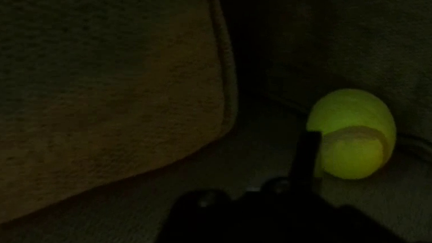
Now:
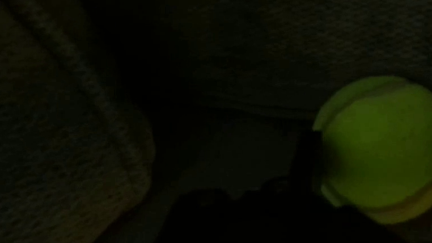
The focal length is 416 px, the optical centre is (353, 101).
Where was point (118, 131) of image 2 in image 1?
[231, 91]
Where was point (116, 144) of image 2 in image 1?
[226, 98]
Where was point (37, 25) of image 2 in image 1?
[218, 21]
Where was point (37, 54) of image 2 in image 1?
[213, 37]
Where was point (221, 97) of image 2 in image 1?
[277, 90]
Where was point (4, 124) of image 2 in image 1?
[193, 69]
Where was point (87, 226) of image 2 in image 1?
[197, 141]
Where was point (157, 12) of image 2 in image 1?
[262, 28]
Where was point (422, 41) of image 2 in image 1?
[415, 88]
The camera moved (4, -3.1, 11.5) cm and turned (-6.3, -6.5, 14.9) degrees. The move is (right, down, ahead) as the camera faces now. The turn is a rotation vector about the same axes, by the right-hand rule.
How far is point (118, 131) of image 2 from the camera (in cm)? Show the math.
Same point in image 1: (231, 91)
Lens distortion: small
With the camera's turn undone = (231, 91) rotated by (6.3, 6.5, -14.9) degrees = (276, 71)
Parallax in x = 276 - 118 = 158 px
Pixels from centre = 276 - 353 = -77 px
Depth = (focal length · move right - pixels from centre · move ahead) / parallax = (416 · 4 - (-77) · 11.5) / 158 = (1664 - (-885.5)) / 158 = 2549.5 / 158 = 16.1 cm
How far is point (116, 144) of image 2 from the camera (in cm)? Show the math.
Same point in image 1: (226, 98)
Lens distortion: small
With the camera's turn undone = (226, 98) rotated by (6.3, 6.5, -14.9) degrees = (273, 79)
Parallax in x = 273 - 116 = 157 px
Pixels from centre = 273 - 353 = -80 px
Depth = (focal length · move right - pixels from centre · move ahead) / parallax = (416 · 4 - (-80) · 11.5) / 157 = (1664 - (-920)) / 157 = 2584 / 157 = 16.5 cm
